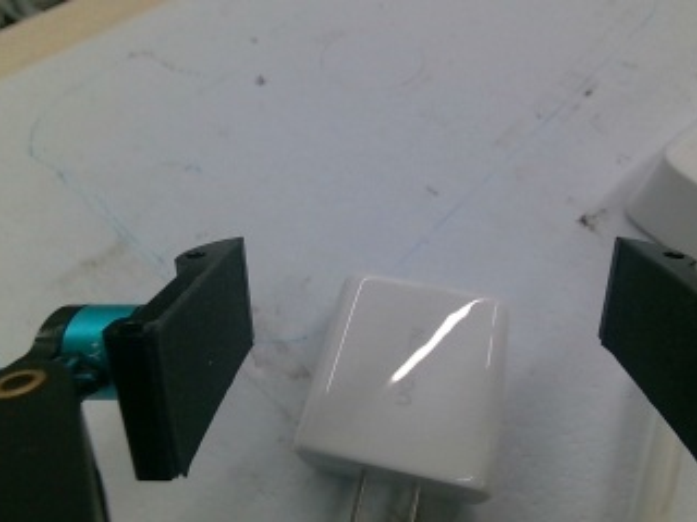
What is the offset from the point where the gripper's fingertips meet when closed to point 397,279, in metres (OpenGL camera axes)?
(-0.005, 0.002, -0.017)

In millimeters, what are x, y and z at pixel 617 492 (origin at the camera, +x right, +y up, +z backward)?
(72, -62, -120)

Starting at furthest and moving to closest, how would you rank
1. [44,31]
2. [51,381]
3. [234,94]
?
[44,31], [234,94], [51,381]

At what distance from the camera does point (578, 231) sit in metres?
0.165

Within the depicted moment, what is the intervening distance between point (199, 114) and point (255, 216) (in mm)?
66

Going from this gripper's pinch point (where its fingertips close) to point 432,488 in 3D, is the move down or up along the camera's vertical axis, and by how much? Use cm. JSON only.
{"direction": "down", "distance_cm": 4.6}

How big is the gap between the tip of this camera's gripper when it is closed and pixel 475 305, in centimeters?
1.9

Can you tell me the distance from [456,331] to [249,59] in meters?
0.177

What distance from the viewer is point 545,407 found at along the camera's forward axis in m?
0.133

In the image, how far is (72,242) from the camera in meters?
0.178

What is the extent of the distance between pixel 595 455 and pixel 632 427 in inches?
0.57

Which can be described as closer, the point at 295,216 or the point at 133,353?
the point at 133,353

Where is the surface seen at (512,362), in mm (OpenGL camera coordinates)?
(51, -31, -141)

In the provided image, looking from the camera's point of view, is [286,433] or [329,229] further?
[329,229]

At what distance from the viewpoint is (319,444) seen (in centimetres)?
11.0

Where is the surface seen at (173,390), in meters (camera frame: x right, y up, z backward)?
(-0.027, -0.020, -0.075)

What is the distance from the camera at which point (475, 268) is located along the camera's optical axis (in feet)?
0.525

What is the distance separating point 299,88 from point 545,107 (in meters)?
0.111

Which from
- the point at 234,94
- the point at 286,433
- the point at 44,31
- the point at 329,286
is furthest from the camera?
the point at 44,31

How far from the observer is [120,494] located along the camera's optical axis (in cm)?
13.1

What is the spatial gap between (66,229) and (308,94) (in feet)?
0.366

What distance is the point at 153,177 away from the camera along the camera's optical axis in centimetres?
19.3

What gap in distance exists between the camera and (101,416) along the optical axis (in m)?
0.130

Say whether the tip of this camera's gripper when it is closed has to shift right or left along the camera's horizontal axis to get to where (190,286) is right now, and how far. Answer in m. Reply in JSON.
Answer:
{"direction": "left", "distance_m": 0.046}

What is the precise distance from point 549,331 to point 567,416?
27 mm

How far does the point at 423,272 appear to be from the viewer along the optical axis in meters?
0.160
